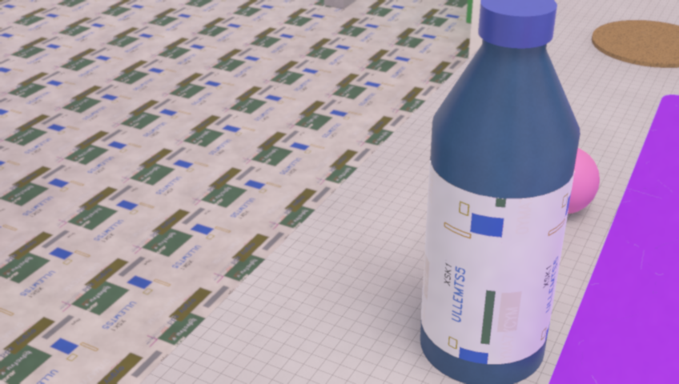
Q: Looking at this photo, is the spot at pixel [168, 180] or the spot at pixel [512, 191] farther from where the picture was taken?
A: spot at pixel [168, 180]
Q: The bottle at pixel [498, 202] — depth? (in cm) Number only.
A: 34.7
Q: How far is the spot at pixel [615, 219] from me, looking through this camera? (in cm) Number only.
A: 52.2
Q: Based on this photo, what's the distance between the spot at pixel [512, 191] and the bottle at pixel [498, 202]? (in cm) Number only.
A: 0.8
Q: Compare the depth of the spot at pixel [266, 148] and the spot at pixel [606, 176]; which is closer to the camera?
A: spot at pixel [606, 176]
Q: Judge whether the spot at pixel [511, 232] lies more than 20 cm away from the camera.
A: Yes.
Q: How far away does the spot at pixel [181, 285] sit from the point where this was shot? (in cm) Number only.
A: 192.7
